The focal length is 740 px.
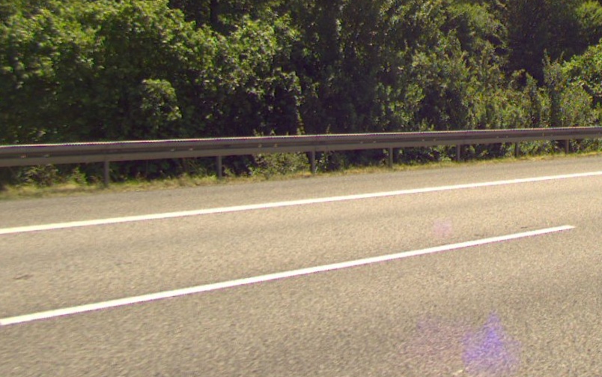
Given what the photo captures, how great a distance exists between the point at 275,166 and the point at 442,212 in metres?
8.54

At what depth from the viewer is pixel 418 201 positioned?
412 inches

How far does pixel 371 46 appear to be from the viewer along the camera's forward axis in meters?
21.2

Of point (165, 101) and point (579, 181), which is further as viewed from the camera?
point (165, 101)

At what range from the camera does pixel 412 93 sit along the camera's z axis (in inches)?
802

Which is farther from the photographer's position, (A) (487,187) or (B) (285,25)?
(B) (285,25)

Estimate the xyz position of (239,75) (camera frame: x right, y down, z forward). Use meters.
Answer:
(-1.44, -2.66, 18.53)

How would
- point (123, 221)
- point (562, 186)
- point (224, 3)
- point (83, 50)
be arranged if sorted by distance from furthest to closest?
point (224, 3), point (83, 50), point (562, 186), point (123, 221)

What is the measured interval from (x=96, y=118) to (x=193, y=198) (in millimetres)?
7601

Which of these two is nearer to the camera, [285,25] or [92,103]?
[92,103]

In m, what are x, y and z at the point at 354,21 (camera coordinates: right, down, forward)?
(1.53, -4.61, 21.18)

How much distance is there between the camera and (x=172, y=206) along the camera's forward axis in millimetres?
10611

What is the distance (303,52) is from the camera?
20232 mm

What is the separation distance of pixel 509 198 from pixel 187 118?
32.6 feet

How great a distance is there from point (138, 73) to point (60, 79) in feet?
5.57

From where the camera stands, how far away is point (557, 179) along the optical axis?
1290 cm

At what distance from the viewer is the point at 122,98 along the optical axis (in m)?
18.1

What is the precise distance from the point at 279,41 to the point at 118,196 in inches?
394

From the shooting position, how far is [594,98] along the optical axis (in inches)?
1067

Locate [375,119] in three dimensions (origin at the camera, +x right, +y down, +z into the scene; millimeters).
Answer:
(1963, -1716, 19519)

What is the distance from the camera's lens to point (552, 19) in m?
48.5

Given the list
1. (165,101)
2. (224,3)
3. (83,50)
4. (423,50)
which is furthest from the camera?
(224,3)

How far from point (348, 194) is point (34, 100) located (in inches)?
366
